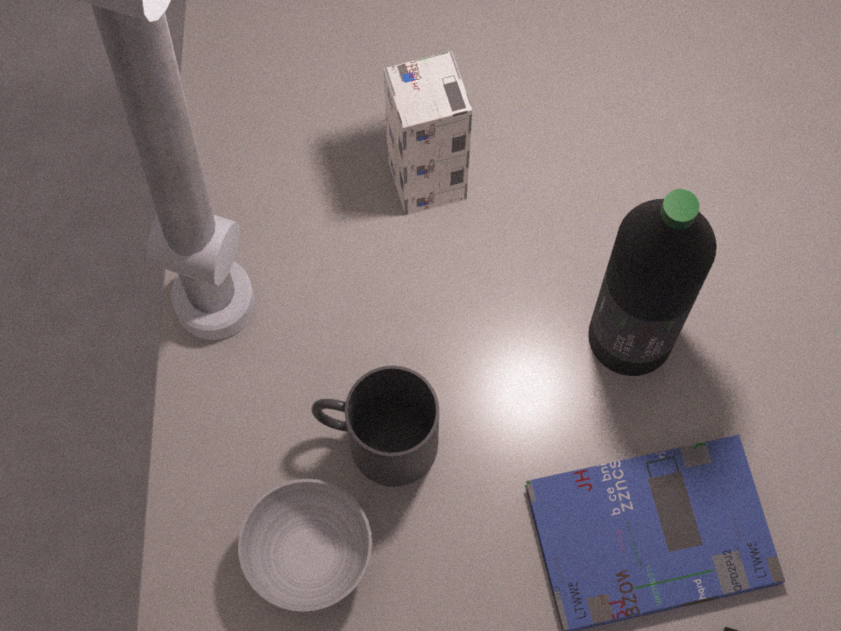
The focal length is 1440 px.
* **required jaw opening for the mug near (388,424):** 0.10 metres
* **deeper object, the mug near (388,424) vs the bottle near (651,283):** the mug
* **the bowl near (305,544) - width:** 0.13 metres
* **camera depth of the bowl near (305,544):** 1.40 metres
